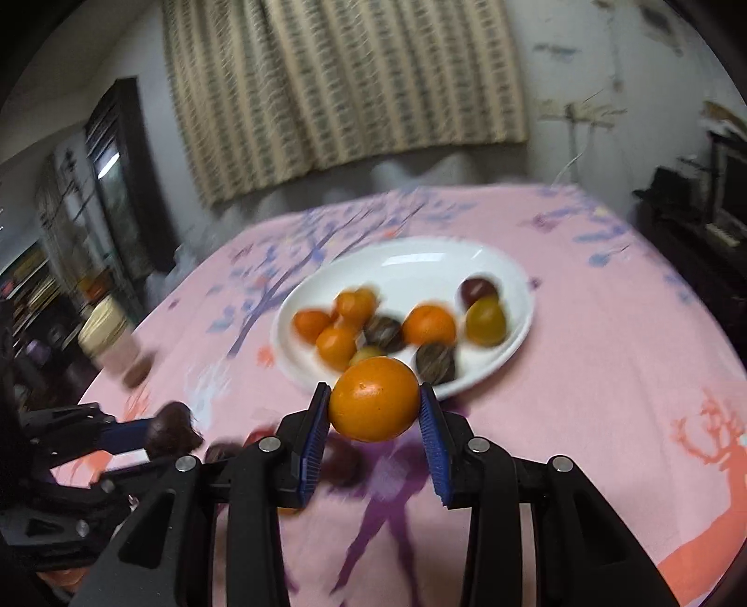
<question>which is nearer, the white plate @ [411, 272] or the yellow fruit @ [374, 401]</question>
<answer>the yellow fruit</answer>
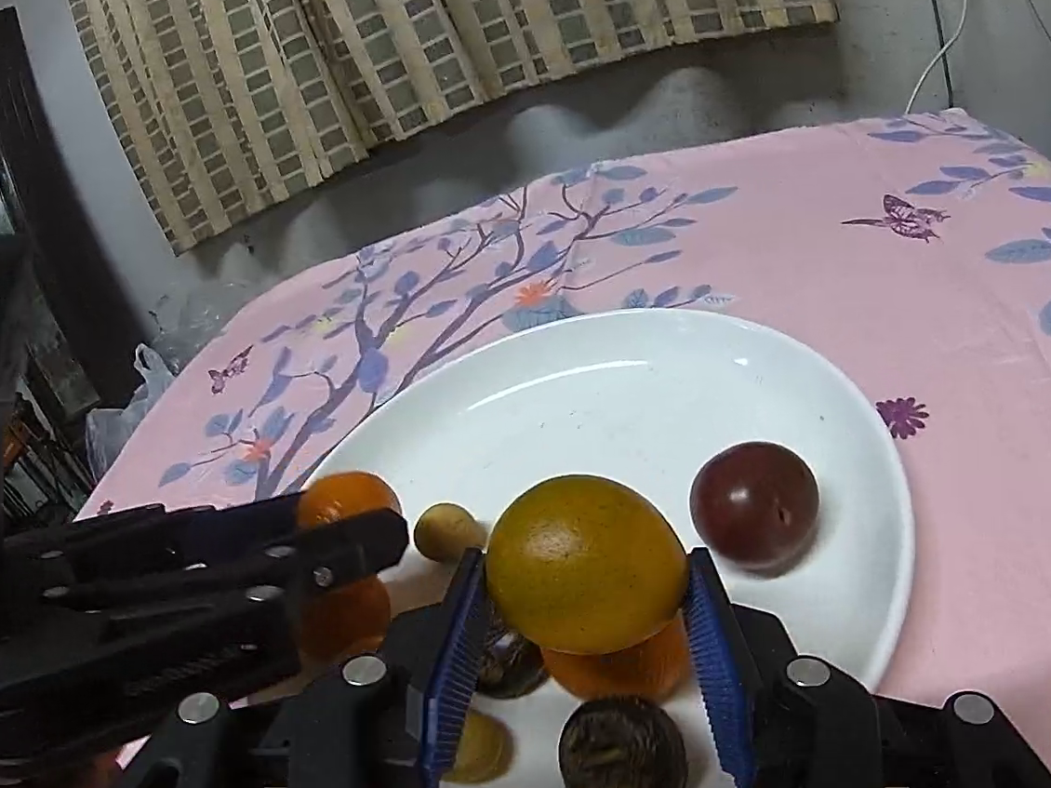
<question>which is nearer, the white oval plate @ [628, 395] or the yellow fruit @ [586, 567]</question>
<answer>the yellow fruit</answer>
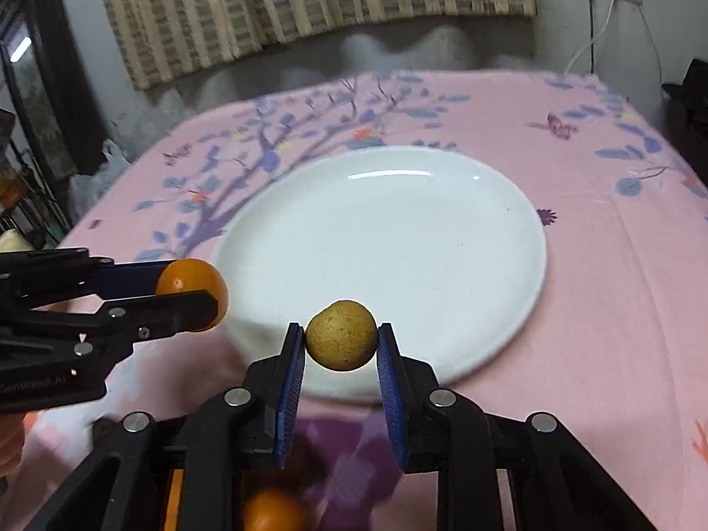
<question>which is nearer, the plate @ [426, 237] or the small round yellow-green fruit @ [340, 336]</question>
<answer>the small round yellow-green fruit</answer>
